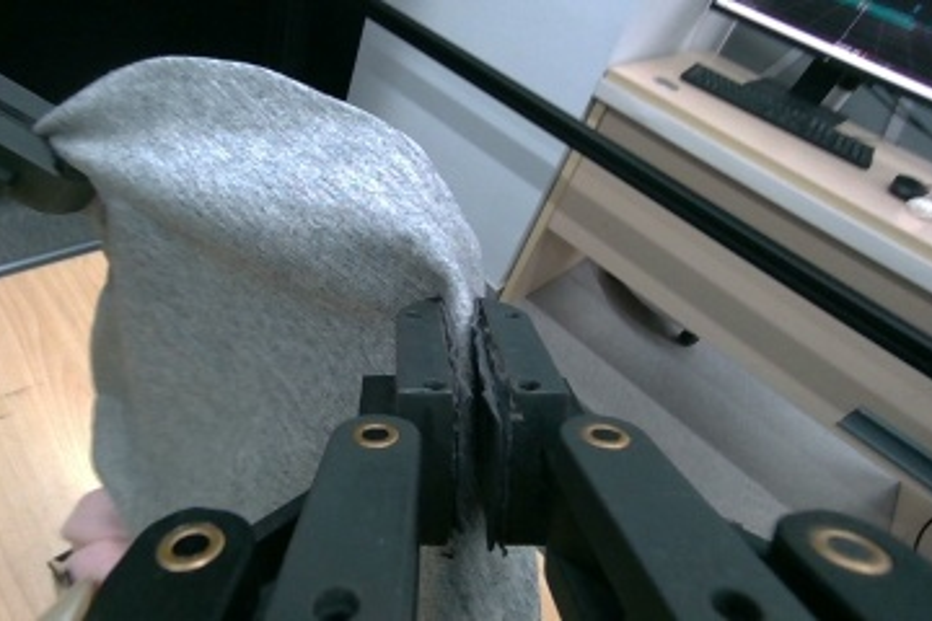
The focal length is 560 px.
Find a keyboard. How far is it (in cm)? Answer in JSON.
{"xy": [809, 122], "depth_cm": 123.3}
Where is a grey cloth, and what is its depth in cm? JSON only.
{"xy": [275, 213], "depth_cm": 11.6}
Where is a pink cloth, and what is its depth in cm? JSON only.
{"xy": [94, 529], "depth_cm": 26.1}
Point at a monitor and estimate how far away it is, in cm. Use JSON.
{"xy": [886, 42], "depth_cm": 119.3}
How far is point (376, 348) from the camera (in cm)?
12.3
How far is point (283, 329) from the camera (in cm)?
13.7
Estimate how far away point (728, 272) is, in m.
1.210
